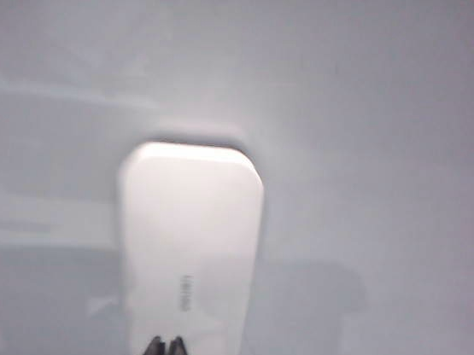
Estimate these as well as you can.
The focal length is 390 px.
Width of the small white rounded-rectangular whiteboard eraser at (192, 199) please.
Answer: about 6.6 cm
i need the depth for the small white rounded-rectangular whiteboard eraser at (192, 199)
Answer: about 17.8 cm
